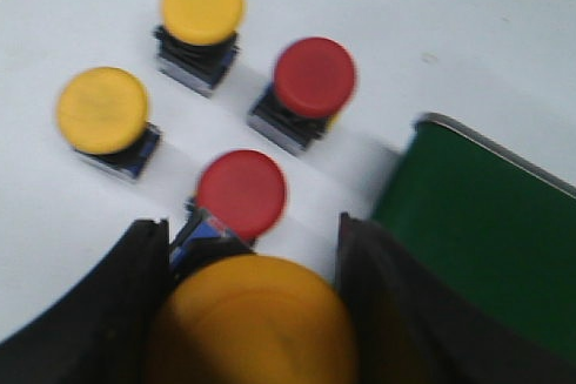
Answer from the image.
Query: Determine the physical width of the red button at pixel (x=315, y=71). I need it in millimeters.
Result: 36
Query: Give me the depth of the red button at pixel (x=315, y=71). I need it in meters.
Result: 0.253
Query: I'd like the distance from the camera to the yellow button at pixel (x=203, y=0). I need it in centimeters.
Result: 25.7
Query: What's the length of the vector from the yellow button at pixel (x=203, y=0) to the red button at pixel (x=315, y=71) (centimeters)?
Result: 5.9
